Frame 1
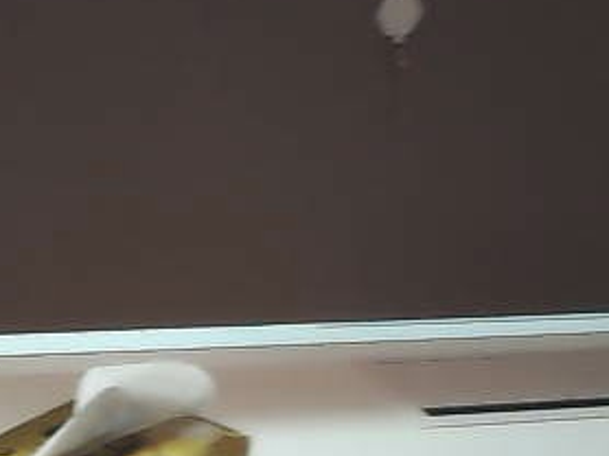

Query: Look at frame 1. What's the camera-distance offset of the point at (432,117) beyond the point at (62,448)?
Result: approximately 32.6 centimetres
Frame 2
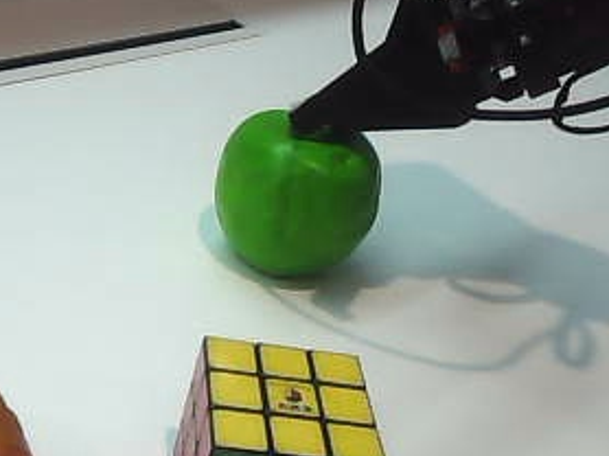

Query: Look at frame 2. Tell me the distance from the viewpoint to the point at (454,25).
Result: approximately 42.5 centimetres
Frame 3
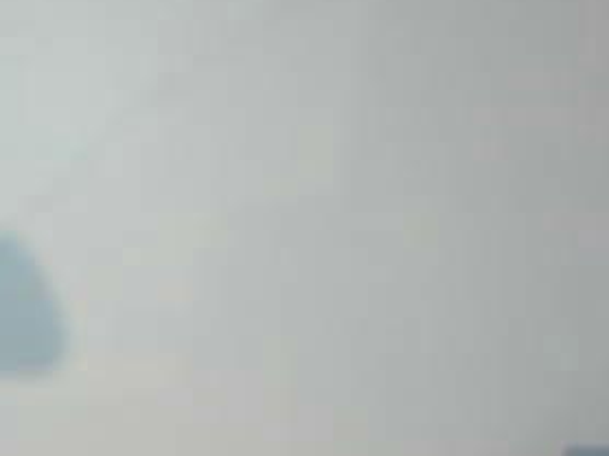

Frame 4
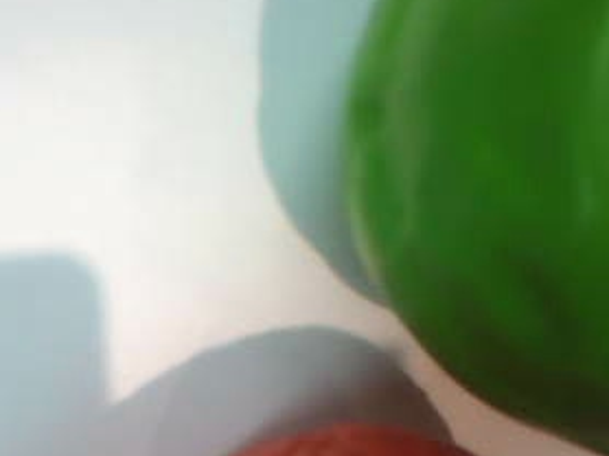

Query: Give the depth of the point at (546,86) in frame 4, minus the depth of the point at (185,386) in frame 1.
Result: -39.8 centimetres
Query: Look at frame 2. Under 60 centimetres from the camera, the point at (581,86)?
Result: no
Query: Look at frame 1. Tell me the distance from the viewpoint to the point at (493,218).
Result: approximately 80.8 centimetres
